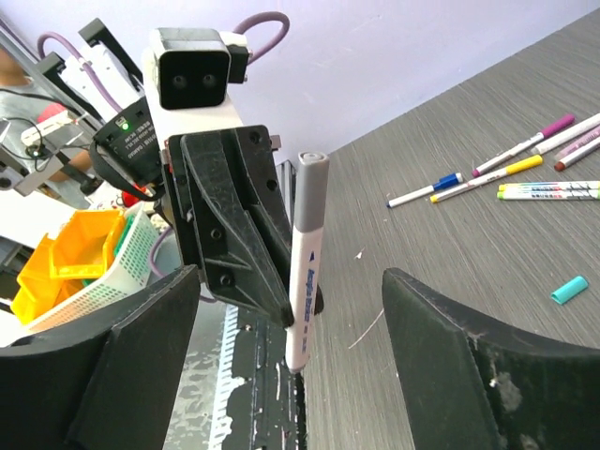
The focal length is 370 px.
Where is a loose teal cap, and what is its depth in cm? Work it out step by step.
Location: (569, 290)
Opposite edges: (554, 300), (586, 279)
Apparent size = sqrt((586 - 554)**2 + (300 - 279)**2) = 38 px
Physical size ~ 3.5 cm
Distance from the camera = focal length * physical size / apparent size = 370 * 3.5 / 38 = 34.1 cm
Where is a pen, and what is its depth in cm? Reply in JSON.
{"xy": [302, 282], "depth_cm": 16.4}
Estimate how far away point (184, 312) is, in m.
0.129
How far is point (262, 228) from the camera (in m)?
0.210
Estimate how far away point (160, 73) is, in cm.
20.5
